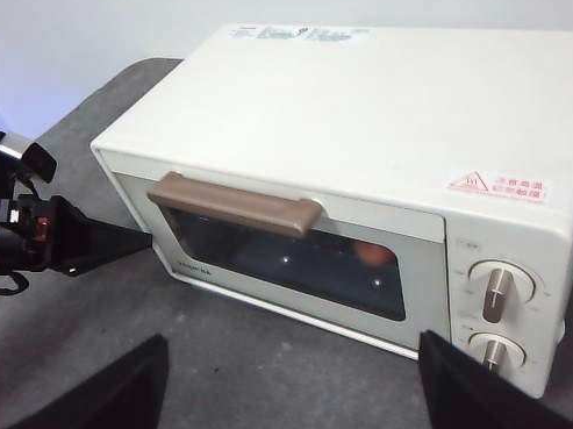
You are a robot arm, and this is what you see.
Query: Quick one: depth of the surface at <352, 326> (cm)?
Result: 44 cm
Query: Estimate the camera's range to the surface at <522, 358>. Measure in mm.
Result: 346 mm
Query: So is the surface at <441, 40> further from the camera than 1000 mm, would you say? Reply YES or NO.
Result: NO
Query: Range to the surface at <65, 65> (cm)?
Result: 107 cm
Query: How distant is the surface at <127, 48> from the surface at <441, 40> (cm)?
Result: 72 cm
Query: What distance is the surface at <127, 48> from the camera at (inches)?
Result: 39 in
